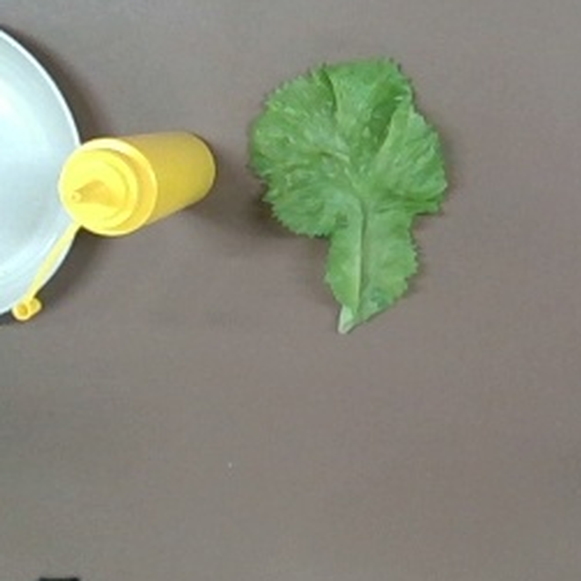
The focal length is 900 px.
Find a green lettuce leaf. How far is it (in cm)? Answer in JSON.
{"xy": [343, 149], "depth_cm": 55.1}
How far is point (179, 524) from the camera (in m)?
0.619
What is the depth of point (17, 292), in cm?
56.7
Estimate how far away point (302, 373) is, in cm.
59.7
